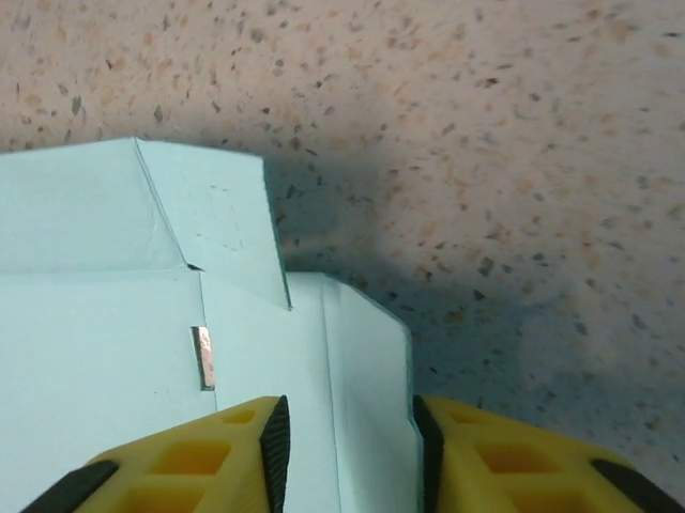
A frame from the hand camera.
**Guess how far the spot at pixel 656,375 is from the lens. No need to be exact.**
10 centimeters from the camera.

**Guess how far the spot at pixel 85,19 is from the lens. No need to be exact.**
12 centimeters from the camera.

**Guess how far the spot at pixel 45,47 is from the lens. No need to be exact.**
12 centimeters from the camera.

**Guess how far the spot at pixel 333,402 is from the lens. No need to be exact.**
12 centimeters from the camera.

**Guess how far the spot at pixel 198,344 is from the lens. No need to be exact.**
13 centimeters from the camera.

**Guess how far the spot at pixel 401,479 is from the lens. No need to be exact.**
8 centimeters from the camera.

